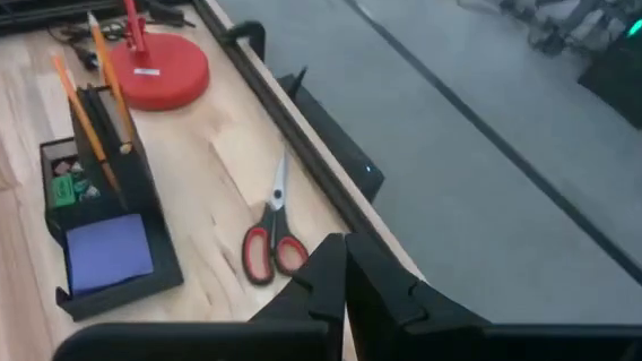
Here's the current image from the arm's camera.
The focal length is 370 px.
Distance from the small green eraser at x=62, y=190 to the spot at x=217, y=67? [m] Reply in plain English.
The spot at x=217, y=67 and the small green eraser at x=62, y=190 are 0.291 m apart.
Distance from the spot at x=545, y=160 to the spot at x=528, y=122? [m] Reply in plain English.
The spot at x=528, y=122 and the spot at x=545, y=160 are 0.249 m apart.
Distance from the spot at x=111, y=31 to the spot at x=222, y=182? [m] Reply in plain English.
The spot at x=222, y=182 and the spot at x=111, y=31 are 0.329 m apart.
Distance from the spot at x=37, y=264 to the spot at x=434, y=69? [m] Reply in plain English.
The spot at x=434, y=69 and the spot at x=37, y=264 are 2.111 m apart.
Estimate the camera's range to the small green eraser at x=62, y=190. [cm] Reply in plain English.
From where the picture was taken, the small green eraser at x=62, y=190 is about 40.4 cm away.
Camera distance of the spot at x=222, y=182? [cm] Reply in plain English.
The spot at x=222, y=182 sits 46.3 cm from the camera.
